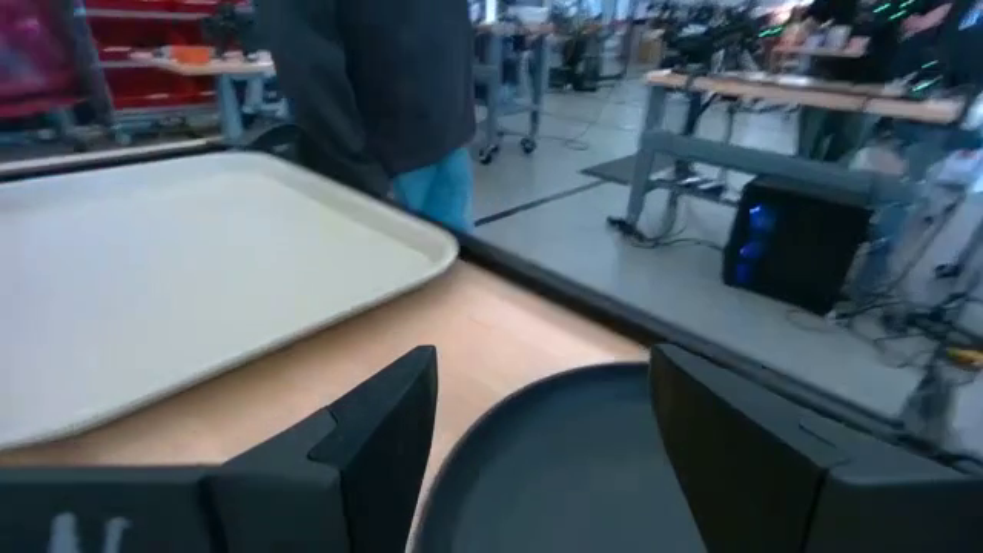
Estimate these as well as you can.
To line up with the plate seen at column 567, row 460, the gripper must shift right.
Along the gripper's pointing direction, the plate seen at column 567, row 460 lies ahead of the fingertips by ten centimetres.
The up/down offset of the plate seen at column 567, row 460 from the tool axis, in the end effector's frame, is eleven centimetres down.
